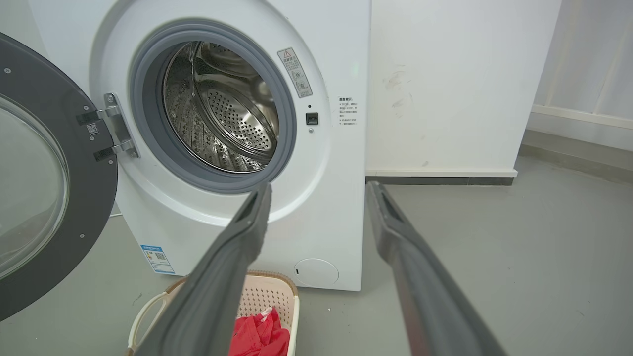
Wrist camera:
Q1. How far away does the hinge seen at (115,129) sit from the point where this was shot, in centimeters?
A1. It's roughly 50.7 centimeters from the lens.

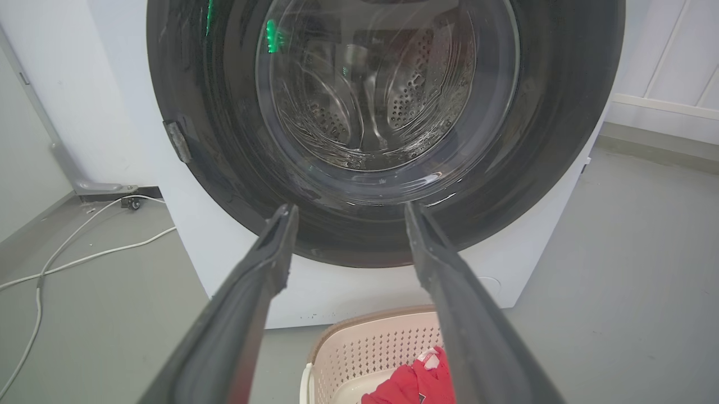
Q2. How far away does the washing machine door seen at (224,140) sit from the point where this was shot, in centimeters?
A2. It's roughly 32.3 centimeters from the lens.

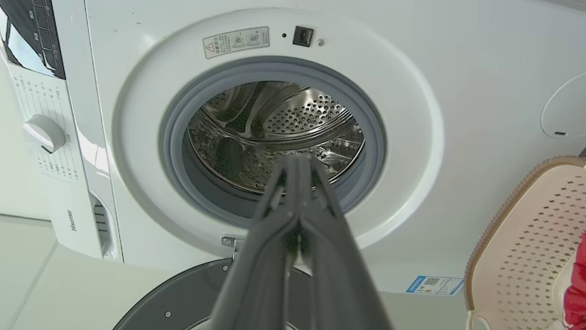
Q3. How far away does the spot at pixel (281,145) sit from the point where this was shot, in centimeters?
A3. It's roughly 99.1 centimeters from the lens.

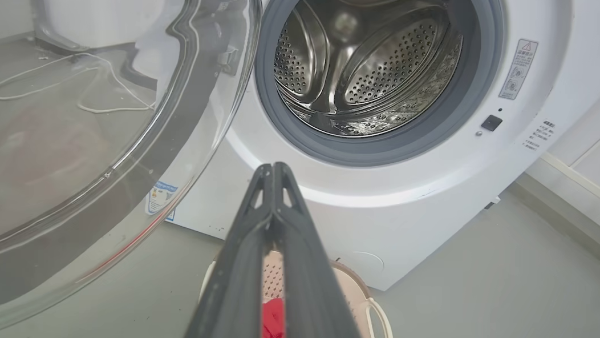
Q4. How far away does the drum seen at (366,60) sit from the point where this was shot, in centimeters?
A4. It's roughly 76.8 centimeters from the lens.

